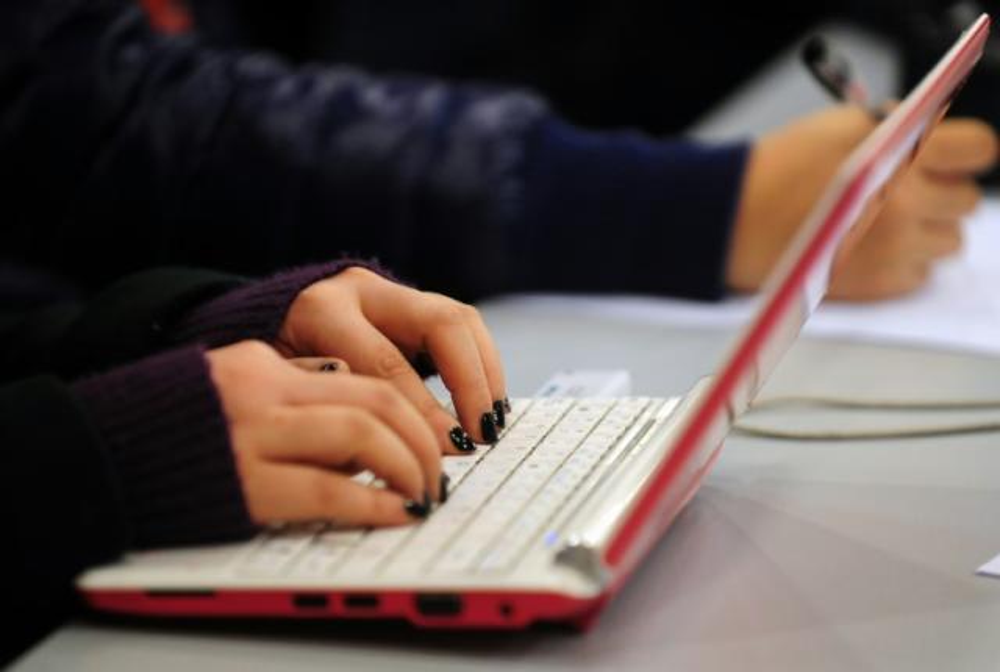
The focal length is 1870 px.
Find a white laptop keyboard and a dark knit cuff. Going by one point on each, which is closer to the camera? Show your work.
White laptop keyboard: at (474, 504), depth ≈ 59.7 cm
Dark knit cuff: at (627, 214), depth ≈ 95.5 cm
Compare the depths: 59.7 < 95.5
Closer: white laptop keyboard
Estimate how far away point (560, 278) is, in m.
0.954
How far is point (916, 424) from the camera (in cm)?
72.5
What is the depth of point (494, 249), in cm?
94.8
